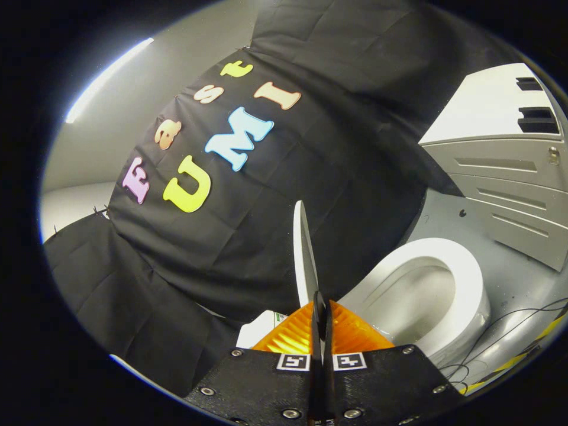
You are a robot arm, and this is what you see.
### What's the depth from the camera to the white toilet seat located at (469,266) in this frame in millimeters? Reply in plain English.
Close to 212 mm.

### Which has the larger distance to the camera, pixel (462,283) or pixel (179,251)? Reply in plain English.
Pixel (179,251), by depth.

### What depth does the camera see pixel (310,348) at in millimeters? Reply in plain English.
Roughly 78 mm from the viewpoint.

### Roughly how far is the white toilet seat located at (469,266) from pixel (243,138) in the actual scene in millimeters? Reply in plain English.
roughly 1165 mm

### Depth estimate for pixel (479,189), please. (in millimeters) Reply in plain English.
Roughly 312 mm from the viewpoint.

